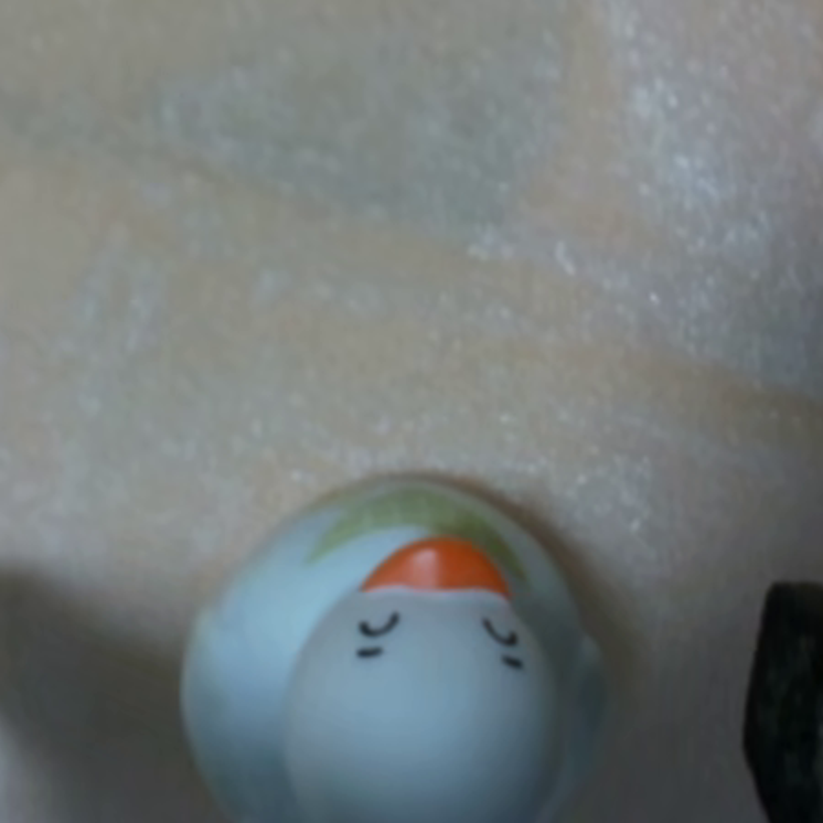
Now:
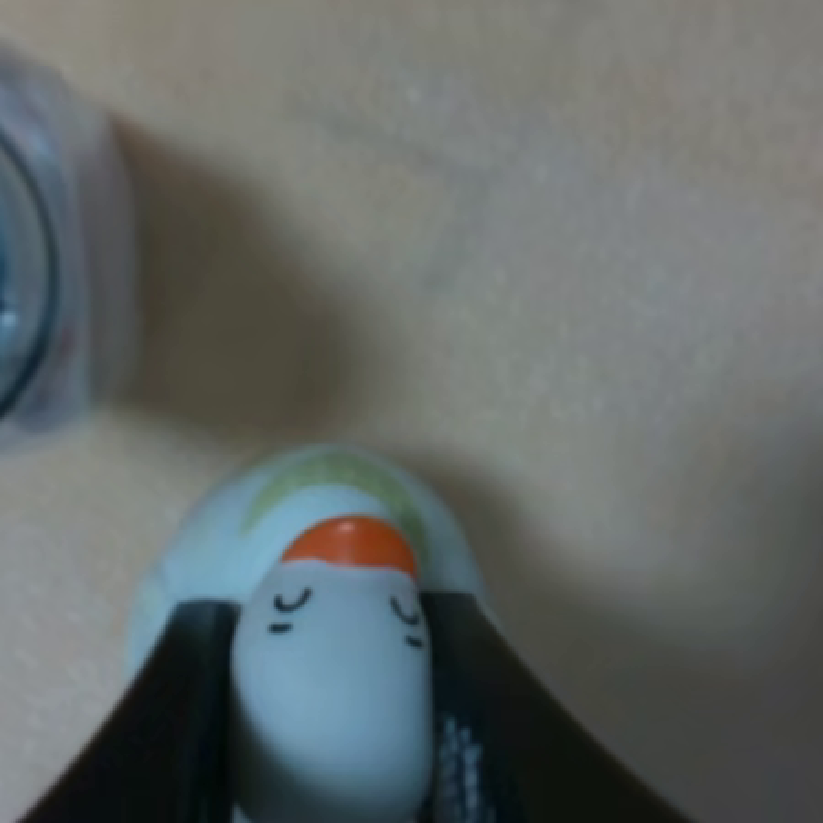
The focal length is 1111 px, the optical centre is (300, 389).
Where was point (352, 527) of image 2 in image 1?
moved
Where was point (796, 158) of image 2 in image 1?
out of view
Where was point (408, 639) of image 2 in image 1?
moved
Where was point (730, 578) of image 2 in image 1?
out of view
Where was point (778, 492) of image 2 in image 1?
out of view
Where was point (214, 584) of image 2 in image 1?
moved
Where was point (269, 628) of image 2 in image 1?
moved
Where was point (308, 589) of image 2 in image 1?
moved
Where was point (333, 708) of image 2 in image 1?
moved
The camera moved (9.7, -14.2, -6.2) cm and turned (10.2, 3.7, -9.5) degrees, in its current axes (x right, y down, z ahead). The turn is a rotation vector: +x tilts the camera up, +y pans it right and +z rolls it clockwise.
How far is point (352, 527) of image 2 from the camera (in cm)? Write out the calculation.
In image 1: it moved, so can't triangulate
Estimated depth ~ 10.7 cm
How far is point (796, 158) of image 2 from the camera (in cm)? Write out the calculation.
In image 1: out of view, so can't triangulate
Estimated depth ~ 15.6 cm
